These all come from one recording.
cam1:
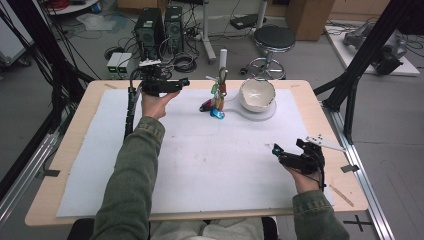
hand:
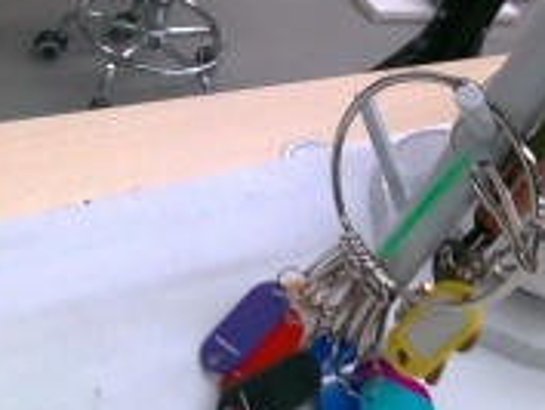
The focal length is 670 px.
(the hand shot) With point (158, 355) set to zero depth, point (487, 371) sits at 2.4 inches.
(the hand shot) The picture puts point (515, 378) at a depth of 13.6 inches.
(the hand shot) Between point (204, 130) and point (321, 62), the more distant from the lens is point (321, 62).
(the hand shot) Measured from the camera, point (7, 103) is 49.4 inches away.
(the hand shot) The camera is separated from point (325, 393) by 11.1 inches.
